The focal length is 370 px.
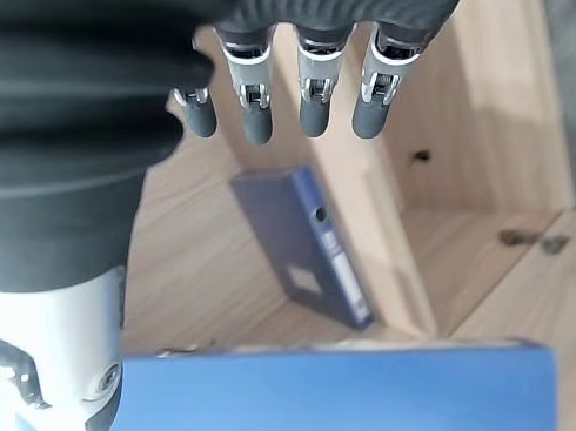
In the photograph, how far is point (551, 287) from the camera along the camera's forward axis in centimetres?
57.0

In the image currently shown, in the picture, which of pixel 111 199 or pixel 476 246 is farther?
pixel 476 246

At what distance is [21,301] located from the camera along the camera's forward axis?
0.066m

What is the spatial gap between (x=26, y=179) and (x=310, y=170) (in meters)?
0.453

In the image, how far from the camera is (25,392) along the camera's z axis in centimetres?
7.9

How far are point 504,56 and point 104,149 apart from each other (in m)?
0.667

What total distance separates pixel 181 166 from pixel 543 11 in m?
0.588

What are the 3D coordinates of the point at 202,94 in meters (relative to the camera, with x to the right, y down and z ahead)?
(-0.033, -0.046, 0.138)

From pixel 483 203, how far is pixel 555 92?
0.705 ft

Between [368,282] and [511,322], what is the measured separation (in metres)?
0.187

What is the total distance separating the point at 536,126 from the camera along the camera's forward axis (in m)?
0.611

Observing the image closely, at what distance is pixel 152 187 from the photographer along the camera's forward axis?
1.824 ft

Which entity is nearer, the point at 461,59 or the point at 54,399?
the point at 54,399

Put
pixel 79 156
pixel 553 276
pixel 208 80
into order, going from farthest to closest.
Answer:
1. pixel 553 276
2. pixel 208 80
3. pixel 79 156

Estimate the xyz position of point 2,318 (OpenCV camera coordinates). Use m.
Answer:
(-0.056, 0.021, 0.067)

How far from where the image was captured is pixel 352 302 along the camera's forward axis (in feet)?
1.879

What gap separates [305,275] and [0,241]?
1.856 feet

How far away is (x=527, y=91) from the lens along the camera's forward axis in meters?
0.593

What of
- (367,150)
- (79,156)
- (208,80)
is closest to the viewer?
(79,156)

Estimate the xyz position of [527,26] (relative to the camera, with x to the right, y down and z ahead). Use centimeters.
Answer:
(32.4, -25.9, 54.9)

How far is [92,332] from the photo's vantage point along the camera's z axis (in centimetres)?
7.9

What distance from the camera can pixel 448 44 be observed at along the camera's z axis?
62.5 cm

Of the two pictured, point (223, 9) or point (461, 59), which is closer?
point (223, 9)
